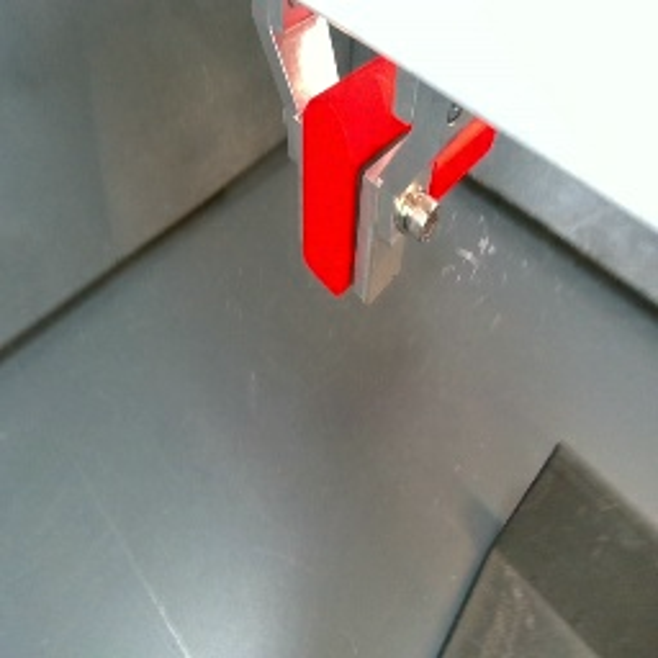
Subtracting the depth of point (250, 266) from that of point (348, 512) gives -2.4 in.
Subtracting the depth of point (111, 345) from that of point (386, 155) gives -3.6 in.
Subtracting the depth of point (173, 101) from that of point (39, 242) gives -1.3 in.
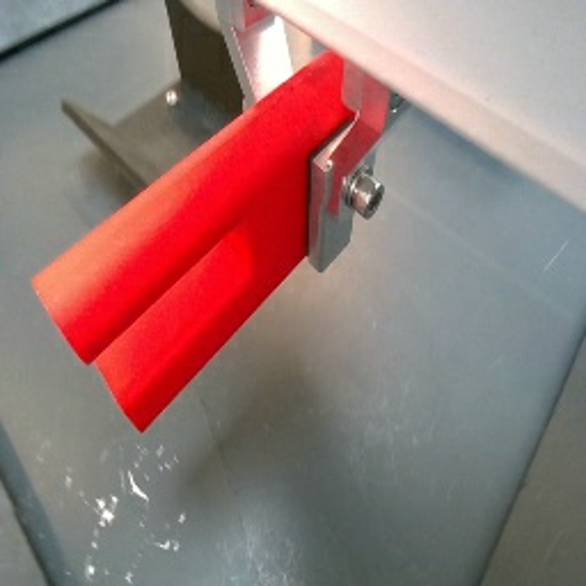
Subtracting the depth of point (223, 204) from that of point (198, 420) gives 3.0 in.
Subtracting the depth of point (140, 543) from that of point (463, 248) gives 2.7 in.
